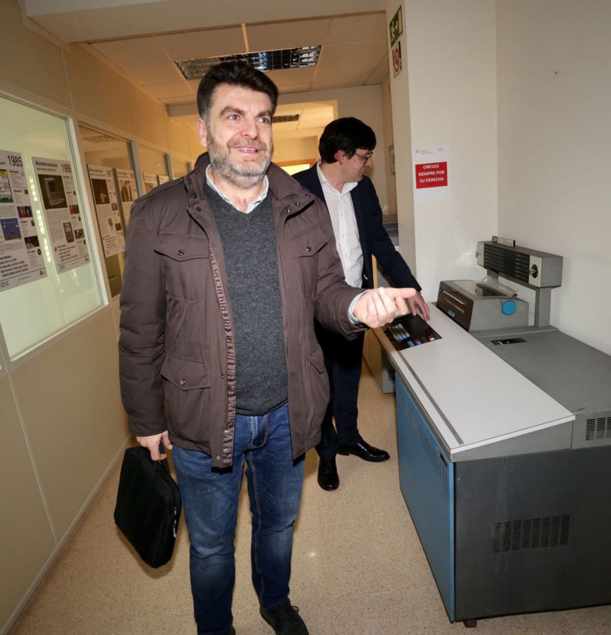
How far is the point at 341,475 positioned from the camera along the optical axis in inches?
96.4

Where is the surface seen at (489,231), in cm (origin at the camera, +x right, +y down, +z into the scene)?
(98, -46, 242)

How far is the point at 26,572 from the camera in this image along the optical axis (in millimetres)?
1794

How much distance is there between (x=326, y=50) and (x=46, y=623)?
13.4ft

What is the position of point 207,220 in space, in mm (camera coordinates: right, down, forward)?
(-245, -243, 1132)

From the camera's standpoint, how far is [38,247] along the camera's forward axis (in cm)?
220

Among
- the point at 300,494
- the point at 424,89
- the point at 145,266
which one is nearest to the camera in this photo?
the point at 145,266

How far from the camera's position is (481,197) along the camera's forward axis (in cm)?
238

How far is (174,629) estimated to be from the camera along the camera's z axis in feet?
5.38

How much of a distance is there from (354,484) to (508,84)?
6.89 ft

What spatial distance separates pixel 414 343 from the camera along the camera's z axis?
1.89 metres

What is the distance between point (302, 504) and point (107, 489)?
3.72 feet

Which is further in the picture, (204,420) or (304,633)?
(304,633)

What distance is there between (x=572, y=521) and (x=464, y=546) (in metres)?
0.33

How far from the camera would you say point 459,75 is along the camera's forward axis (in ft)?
7.39

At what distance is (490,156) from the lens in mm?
2336

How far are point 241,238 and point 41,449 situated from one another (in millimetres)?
1508

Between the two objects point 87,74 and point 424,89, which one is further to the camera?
point 87,74

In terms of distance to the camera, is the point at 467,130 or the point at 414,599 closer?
the point at 414,599

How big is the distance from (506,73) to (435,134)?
40 cm

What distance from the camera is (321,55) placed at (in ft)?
12.7

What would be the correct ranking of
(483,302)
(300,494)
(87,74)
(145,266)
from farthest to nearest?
(87,74) → (483,302) → (300,494) → (145,266)

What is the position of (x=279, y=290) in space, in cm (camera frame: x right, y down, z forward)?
(-7, -7, 118)
